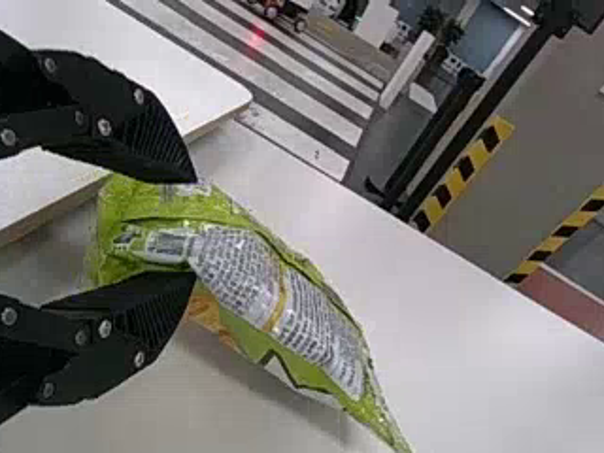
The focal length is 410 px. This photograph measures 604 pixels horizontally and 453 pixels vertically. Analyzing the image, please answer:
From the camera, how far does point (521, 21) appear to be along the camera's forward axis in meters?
11.605

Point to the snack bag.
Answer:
[304,312]

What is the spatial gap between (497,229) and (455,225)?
223mm

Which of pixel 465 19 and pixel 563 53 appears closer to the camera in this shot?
pixel 563 53

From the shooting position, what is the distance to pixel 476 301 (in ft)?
1.735

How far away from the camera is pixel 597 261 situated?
401.9 centimetres

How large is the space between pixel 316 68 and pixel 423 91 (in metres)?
3.716

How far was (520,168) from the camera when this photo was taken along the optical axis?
1.975 m

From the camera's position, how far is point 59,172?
0.985ft

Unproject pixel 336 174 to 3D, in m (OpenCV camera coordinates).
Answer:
(0.217, -0.319, 2.513)

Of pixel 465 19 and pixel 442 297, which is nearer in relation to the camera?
pixel 442 297

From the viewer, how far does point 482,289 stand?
55.8 cm

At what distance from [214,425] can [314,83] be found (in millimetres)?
3940

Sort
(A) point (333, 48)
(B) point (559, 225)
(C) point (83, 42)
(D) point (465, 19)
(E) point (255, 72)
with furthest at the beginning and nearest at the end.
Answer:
(D) point (465, 19), (A) point (333, 48), (E) point (255, 72), (B) point (559, 225), (C) point (83, 42)

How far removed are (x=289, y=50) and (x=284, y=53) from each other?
0.343 m

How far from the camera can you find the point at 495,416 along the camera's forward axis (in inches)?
15.16

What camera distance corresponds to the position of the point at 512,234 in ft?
7.078

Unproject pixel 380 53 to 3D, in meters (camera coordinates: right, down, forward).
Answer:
(1.424, -3.131, 7.324)
